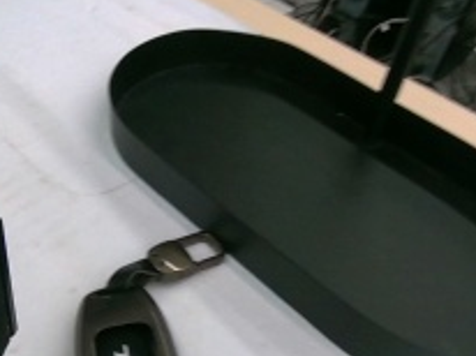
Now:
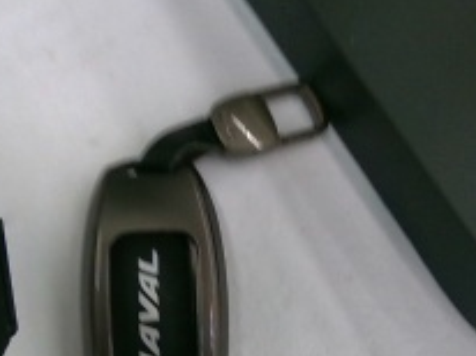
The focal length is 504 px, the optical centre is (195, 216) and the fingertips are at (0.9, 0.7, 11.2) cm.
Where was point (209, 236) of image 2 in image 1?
[160, 328]
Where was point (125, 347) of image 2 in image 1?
out of view
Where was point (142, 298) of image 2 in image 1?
out of view
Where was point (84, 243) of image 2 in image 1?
[75, 349]
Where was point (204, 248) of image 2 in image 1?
[158, 335]
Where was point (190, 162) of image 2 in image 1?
[140, 286]
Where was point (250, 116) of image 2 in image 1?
[173, 253]
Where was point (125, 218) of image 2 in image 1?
[102, 320]
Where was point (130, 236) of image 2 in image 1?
[106, 331]
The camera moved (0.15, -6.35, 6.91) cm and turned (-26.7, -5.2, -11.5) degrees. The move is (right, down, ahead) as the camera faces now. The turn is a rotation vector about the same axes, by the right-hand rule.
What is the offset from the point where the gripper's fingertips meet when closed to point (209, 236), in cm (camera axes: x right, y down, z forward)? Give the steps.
Match in image 1: (160, 328)
Lens distortion: small
Without the rotation = (160, 328) rotated by (26.7, 5.2, 11.5) degrees = (209, 86)
Shift in y = 86 - 236 = -150 px
Pixels from centre = 86 - 216 = -130 px
Depth = (focal length * move down - pixels from centre * move ahead) / shift = (504 * (-6.35) - (-130) * 6.91) / (-150) = (-3200.4 - (-898.3)) / (-150) = -2302.1 / (-150) = 15.3 cm
Right of the camera = (x - centre x) * depth / focal length = (209 - 195) * 15.3 / 504 = 0.4 cm
Down from the camera = (y - centre y) * depth / focal length = (236 - 216) * 15.3 / 504 = 0.6 cm
Offset = (right, down, depth) - fingertips = (0.4, 0.6, 15.3) - (0.9, 0.7, 11.2) = (-0.5, -0.1, 4.1) cm
If I closed now, would that point be between the fingertips? no
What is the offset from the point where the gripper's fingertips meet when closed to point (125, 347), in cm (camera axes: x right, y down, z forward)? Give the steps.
Match in image 1: out of view, so can't triangulate
Depth by eye ≈ 13.7 cm
Right of the camera = (x - centre x) * depth / focal length = (125 - 195) * 13.7 / 504 = -1.9 cm
Down from the camera = (y - centre y) * depth / focal length = (347 - 216) * 13.7 / 504 = 3.6 cm
Offset = (right, down, depth) - fingertips = (-1.9, 3.6, 13.7) - (0.9, 0.7, 11.2) = (-2.8, 2.9, 2.5) cm
If I closed now, would that point be between the fingertips? no
